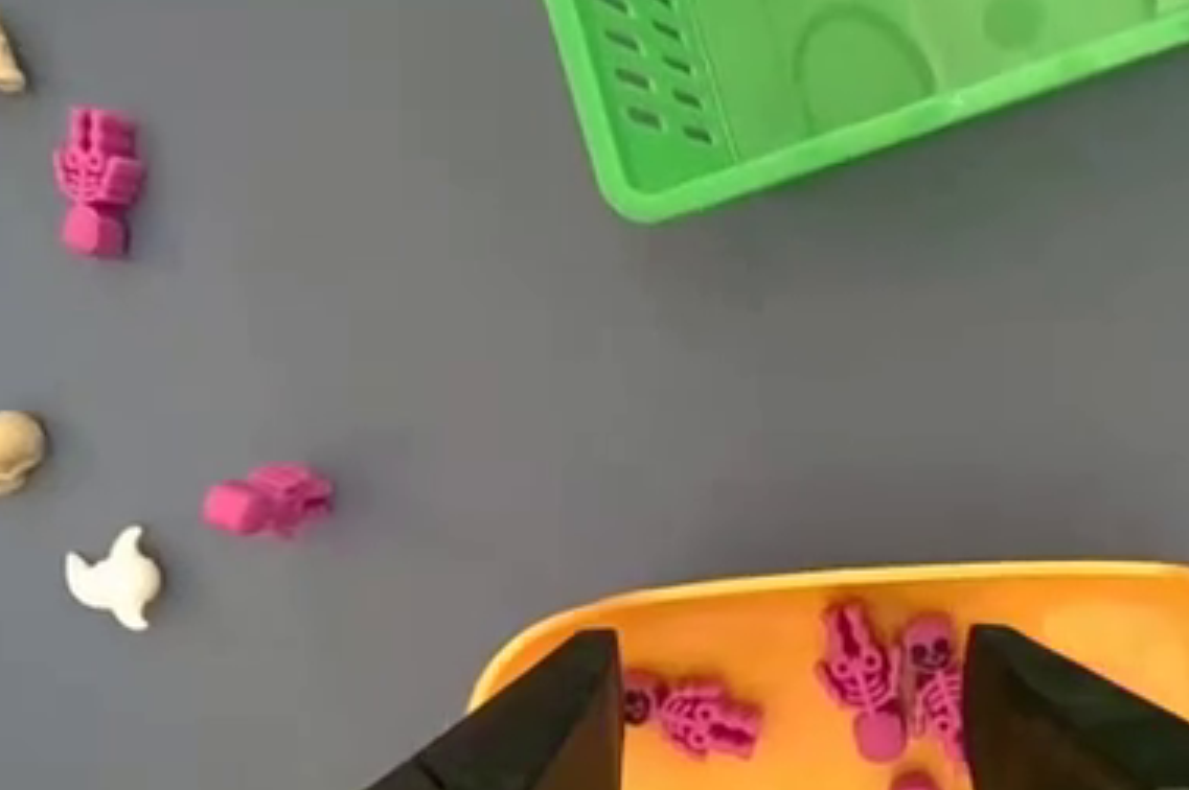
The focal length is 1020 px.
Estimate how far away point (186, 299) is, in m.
0.253
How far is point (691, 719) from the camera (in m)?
0.225
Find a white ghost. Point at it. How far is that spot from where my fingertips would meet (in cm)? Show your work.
Where the fingertips would meet: at (790, 695), depth: about 10.9 cm
White ghost: at (117, 584), depth: about 26.3 cm
Forward = object depth - fingertip depth = 26.3 - 10.9 = 15.4 cm
Right of the fingertips: about -15.9 cm
Down from the fingertips: about -0.2 cm
Straight-line distance = sqrt(forward^2 + right^2 + down^2) = sqrt(15.4^2 + (-15.9)^2 + (-0.2)^2) = 22.1 cm
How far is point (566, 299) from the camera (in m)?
0.230
